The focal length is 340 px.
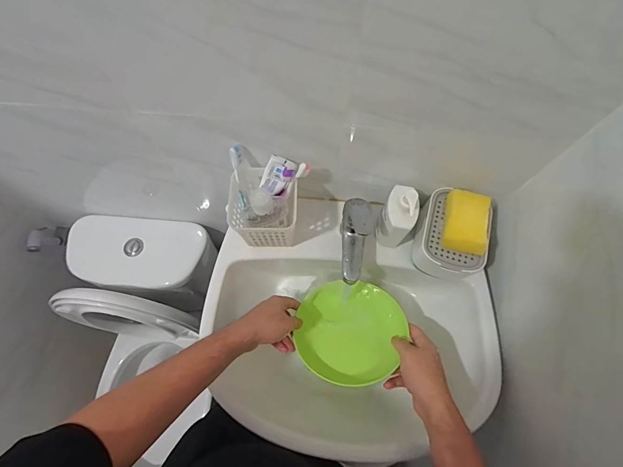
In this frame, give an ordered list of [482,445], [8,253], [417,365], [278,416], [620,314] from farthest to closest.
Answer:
[8,253]
[278,416]
[482,445]
[417,365]
[620,314]

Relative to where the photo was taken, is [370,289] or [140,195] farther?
[140,195]

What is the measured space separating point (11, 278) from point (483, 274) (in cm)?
112.5

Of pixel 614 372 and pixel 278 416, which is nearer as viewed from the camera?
pixel 614 372

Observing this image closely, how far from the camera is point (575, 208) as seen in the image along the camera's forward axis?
443 mm

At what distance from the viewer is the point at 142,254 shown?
794 mm

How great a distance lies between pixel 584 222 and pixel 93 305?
0.837 metres

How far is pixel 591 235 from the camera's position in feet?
1.370

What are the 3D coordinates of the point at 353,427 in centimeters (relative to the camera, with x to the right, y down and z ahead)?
(7.4, 35.0, 64.1)

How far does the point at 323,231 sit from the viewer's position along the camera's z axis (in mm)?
639

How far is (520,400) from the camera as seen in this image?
1.693 feet

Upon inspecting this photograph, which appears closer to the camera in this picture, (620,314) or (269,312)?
(620,314)

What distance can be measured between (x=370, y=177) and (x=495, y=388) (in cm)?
37.7

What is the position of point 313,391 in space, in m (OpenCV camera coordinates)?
(0.003, 0.299, 0.667)

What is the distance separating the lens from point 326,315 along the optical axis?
641mm

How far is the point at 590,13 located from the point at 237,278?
59.9 cm

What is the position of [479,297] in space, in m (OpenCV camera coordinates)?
(0.282, 0.106, 0.596)

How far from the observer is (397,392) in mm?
630

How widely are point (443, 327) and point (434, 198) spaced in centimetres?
23.6

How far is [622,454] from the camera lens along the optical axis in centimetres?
37.0

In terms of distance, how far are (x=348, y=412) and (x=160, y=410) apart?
1.217 ft

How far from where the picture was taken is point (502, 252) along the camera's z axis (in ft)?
1.977

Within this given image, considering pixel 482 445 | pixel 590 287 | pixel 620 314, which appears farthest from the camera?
pixel 482 445
